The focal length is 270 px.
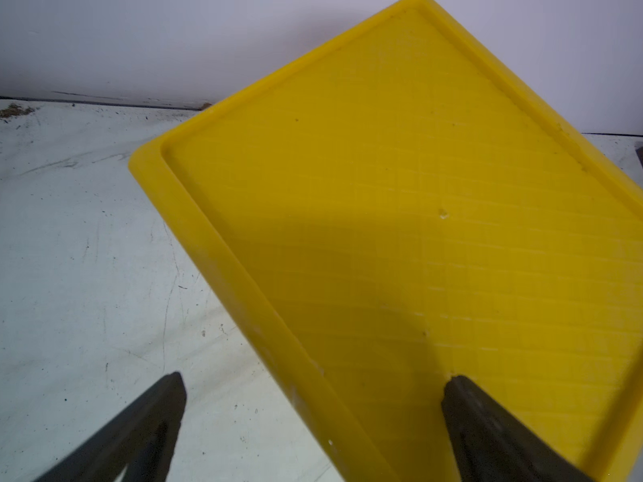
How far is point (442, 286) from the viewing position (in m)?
0.111

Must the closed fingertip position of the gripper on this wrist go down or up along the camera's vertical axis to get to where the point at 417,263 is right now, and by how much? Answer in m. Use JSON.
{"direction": "up", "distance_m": 0.040}

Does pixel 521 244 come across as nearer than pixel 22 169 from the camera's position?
Yes

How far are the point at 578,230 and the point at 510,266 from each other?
0.135ft

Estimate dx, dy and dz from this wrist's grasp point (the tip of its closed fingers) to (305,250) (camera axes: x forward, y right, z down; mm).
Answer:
(12, -5, -46)

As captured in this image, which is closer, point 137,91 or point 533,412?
point 533,412

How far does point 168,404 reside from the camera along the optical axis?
84 millimetres

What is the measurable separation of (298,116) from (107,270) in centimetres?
30.5

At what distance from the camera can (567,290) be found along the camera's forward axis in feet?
0.387

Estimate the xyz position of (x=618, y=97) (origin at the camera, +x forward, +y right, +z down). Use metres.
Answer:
(0.388, 0.423, -0.192)

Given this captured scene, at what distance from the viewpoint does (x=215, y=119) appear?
0.389 ft

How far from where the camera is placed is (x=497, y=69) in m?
0.144

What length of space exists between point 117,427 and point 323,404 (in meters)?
0.057

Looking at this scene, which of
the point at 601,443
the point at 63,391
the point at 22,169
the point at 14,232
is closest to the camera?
the point at 601,443

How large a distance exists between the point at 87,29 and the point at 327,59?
325 mm

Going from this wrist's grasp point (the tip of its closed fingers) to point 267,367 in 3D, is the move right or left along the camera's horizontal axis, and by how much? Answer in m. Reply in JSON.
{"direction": "left", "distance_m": 0.018}

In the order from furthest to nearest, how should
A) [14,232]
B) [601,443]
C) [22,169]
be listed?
1. [22,169]
2. [14,232]
3. [601,443]

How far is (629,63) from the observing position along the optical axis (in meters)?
0.338

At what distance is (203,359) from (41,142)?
1.092ft

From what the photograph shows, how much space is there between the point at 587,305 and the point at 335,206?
0.114 metres

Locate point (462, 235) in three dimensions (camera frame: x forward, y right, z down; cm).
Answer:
(11.9, 6.2, -0.2)

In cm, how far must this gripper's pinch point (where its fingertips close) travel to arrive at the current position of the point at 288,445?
23.4

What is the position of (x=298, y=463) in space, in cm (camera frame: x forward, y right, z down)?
(27.4, -2.3, 20.8)

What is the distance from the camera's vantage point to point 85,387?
0.270m

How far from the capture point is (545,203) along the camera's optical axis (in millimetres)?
129

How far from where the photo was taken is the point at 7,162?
32.6 centimetres

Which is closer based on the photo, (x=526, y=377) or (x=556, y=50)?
(x=526, y=377)
